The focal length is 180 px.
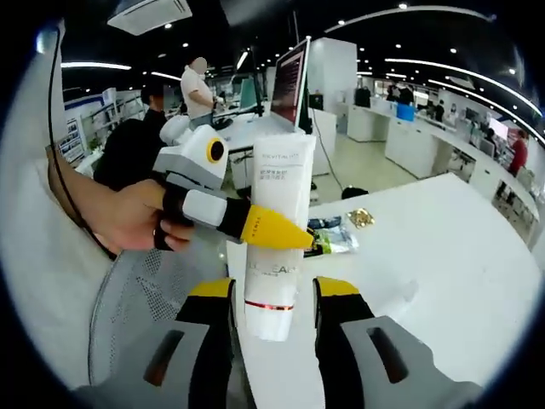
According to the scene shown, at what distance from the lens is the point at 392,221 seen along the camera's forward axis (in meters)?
0.402

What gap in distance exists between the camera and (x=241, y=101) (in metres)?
1.199

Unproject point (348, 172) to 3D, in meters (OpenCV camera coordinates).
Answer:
(0.970, -0.367, 2.180)

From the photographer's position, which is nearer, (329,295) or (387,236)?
(329,295)

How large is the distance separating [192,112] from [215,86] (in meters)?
3.562

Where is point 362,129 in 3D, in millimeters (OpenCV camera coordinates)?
(1750, -1403, 3067)

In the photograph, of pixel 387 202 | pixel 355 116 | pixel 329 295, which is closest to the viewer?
pixel 329 295

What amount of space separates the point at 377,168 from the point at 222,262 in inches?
101.17

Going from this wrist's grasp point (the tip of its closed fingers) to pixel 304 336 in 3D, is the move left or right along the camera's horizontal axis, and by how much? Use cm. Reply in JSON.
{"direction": "right", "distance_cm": 3.5}

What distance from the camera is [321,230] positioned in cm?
39.9

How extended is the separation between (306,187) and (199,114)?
2057 millimetres

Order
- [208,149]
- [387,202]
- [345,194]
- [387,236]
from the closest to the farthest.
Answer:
[208,149] → [387,236] → [387,202] → [345,194]

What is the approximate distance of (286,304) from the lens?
12.7 cm

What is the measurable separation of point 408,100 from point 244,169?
4.014 meters

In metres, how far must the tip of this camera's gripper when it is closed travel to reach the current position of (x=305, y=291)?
0.191

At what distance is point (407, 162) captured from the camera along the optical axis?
2151 mm

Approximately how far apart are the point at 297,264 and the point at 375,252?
291 millimetres

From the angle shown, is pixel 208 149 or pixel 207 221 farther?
pixel 208 149

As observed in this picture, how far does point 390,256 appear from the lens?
317 millimetres

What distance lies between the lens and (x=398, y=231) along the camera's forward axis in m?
0.371

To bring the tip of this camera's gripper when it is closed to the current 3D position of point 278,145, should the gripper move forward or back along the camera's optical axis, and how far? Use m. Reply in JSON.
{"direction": "forward", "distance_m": 0.031}

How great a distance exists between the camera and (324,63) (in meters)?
3.172

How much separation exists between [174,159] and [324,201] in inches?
65.76

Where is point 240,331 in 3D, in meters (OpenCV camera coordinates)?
(-0.052, 0.206, 0.225)

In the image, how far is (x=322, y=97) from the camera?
12.063ft

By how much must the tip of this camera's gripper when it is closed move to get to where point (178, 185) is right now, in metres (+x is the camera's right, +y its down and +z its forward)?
(-0.094, -0.069, 0.012)

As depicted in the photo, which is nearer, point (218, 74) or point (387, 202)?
point (387, 202)
